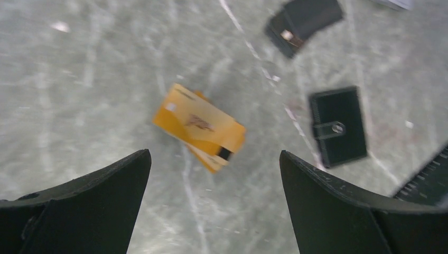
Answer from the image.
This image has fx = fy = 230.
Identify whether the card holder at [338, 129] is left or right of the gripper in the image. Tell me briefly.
Going by the photo, right.

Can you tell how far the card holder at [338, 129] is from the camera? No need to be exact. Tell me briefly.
Roughly 31 cm.

